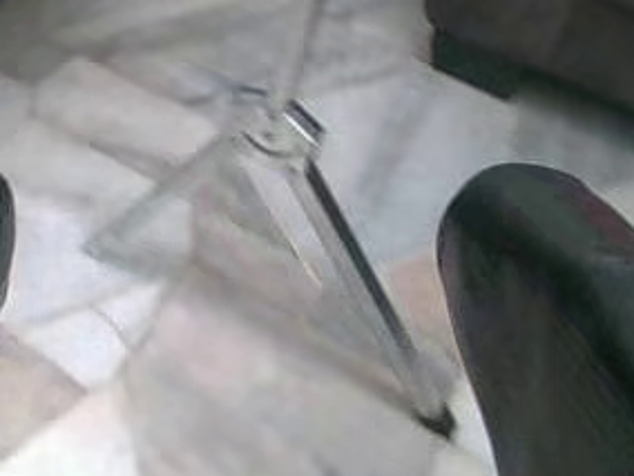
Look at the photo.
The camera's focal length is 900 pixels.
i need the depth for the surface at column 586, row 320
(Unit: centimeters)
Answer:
7.7 cm
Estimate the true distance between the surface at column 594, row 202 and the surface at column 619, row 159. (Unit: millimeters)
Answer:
1097 mm
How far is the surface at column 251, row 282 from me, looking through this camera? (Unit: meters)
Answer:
0.961 m
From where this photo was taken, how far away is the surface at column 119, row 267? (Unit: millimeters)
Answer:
950 mm
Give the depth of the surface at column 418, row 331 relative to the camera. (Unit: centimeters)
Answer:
95.2 cm
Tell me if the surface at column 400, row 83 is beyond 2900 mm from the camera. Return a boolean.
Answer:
False
